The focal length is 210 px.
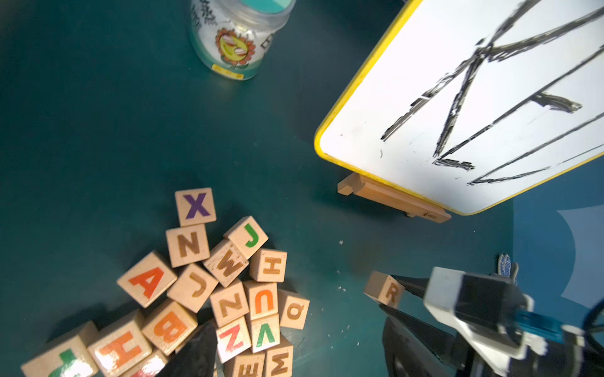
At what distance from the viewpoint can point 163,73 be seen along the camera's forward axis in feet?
0.670

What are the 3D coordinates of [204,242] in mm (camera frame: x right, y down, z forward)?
(-82, 31, 186)

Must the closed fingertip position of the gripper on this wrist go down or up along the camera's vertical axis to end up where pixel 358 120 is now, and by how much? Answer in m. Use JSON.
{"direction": "up", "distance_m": 0.123}

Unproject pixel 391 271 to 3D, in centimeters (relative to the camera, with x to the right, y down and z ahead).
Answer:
(15.3, 10.2, 34.4)

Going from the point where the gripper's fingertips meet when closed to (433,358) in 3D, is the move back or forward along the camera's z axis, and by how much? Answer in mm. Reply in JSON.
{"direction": "back", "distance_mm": 27}

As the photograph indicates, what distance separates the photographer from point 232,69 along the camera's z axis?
8.59 inches

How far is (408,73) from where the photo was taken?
164 mm

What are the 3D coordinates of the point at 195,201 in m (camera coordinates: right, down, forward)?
(-0.089, -0.003, 0.184)

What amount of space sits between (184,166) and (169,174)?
15 mm

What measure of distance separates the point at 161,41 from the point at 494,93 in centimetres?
31.0

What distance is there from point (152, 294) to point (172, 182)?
0.306ft

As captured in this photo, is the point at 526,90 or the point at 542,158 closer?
the point at 526,90

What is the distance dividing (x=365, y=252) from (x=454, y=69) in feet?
0.744

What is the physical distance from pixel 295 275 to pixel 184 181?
15.8 centimetres

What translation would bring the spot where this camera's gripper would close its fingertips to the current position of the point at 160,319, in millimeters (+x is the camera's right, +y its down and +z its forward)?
(-109, 34, 72)

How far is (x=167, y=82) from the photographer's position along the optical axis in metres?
0.206

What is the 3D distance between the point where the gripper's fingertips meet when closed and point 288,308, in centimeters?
13.8

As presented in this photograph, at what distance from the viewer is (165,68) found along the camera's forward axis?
0.673 feet

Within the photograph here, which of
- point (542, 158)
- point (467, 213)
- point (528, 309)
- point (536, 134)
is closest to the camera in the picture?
point (528, 309)

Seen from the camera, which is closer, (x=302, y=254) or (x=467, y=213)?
(x=302, y=254)

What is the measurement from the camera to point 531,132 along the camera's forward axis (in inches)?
8.89

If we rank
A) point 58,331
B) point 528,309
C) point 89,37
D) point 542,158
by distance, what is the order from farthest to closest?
point 542,158
point 89,37
point 58,331
point 528,309

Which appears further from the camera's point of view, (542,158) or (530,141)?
(542,158)

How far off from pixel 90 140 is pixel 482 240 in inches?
28.00

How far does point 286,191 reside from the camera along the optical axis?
260 mm

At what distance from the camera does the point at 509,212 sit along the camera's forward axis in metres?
0.601

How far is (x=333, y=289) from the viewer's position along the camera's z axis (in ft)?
0.938
